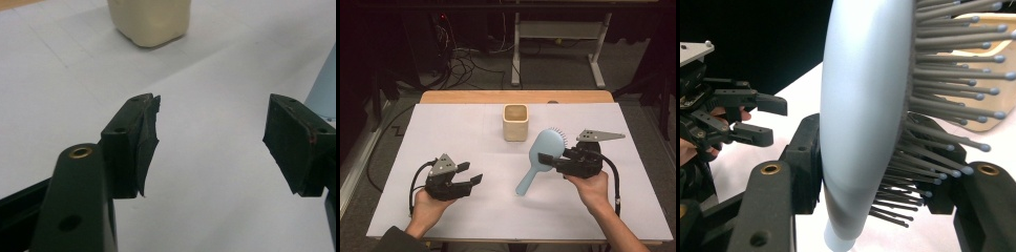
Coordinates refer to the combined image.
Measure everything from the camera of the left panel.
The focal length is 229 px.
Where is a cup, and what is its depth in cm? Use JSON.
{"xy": [150, 18], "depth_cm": 24.5}
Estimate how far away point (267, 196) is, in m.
0.185
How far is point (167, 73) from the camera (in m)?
0.260
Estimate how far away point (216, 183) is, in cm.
18.8
